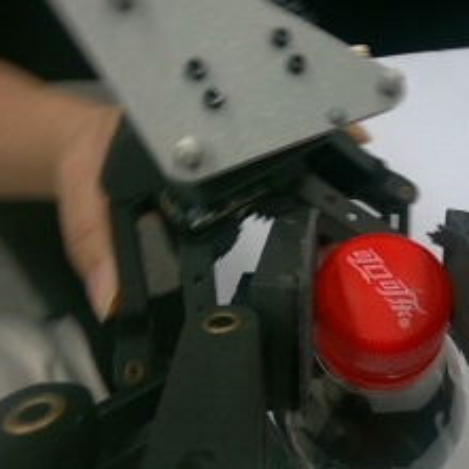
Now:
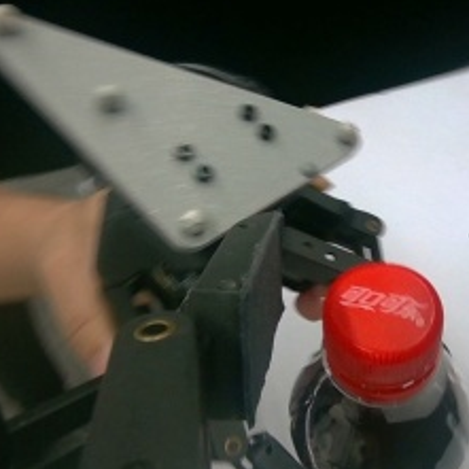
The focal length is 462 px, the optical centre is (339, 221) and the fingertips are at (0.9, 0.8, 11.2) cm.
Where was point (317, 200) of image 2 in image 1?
[350, 153]
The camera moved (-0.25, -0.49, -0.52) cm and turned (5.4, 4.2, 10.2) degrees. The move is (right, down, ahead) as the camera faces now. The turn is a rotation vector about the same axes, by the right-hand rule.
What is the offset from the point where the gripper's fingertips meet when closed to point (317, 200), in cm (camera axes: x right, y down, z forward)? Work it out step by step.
In image 1: (350, 153)
Lens distortion: small
Without the rotation = (350, 153) rotated by (-5.4, -4.2, -10.2) degrees = (308, 199)
Disparity in x = 308 - 317 = -9 px, too small to triangulate
Estimated depth: about 19.0 cm
Right of the camera = (x - centre x) * depth / focal length = (317 - 339) * 19.0 / 462 = -0.9 cm
Down from the camera = (y - centre y) * depth / focal length = (200 - 221) * 19.0 / 462 = -0.9 cm
Offset = (right, down, depth) - fingertips = (-0.9, -0.9, 19.0) - (0.9, 0.8, 11.2) = (-1.8, -1.7, 7.8) cm
Between the fingers? no
